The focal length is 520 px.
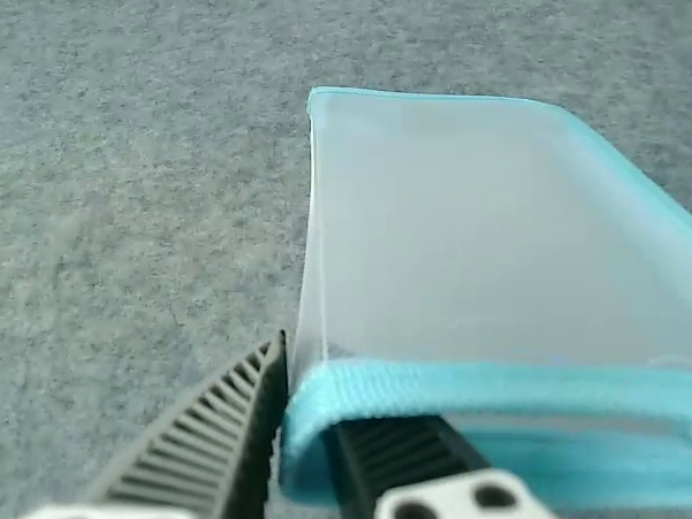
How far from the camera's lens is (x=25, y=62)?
1.011ft

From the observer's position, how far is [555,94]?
0.272 meters

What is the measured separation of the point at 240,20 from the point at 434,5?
0.121 meters

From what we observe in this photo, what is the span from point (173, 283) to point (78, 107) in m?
0.133

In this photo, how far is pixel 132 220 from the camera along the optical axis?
24.4 centimetres

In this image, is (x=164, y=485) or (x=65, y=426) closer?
(x=164, y=485)

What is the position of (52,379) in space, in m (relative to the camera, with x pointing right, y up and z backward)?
(-0.119, -0.048, -0.210)

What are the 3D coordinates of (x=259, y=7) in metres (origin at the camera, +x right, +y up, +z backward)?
(-0.055, 0.160, -0.333)

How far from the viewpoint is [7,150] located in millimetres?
273

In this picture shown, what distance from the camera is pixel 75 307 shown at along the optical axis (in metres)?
0.225

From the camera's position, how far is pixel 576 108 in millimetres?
266

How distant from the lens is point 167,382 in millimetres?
203

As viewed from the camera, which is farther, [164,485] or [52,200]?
[52,200]

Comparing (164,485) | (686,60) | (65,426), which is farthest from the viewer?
(686,60)

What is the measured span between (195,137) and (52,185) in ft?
0.240

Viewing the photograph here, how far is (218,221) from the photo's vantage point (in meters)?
0.239

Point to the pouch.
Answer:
[473,249]

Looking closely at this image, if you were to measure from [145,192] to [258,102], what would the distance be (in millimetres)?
77
